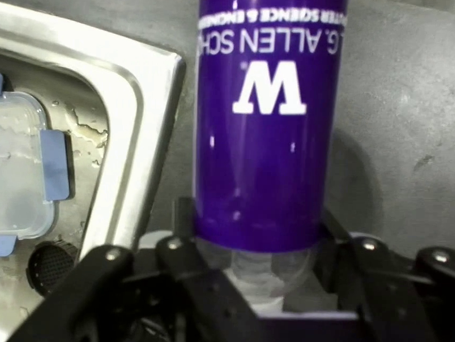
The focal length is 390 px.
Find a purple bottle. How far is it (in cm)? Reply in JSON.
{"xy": [268, 143], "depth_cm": 12.4}
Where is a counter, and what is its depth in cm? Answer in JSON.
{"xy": [432, 149], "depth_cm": 23.6}
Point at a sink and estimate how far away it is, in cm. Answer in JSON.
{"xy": [132, 89], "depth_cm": 28.0}
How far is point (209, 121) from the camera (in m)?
0.13
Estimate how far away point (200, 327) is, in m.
0.09
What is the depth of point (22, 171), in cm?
45.1
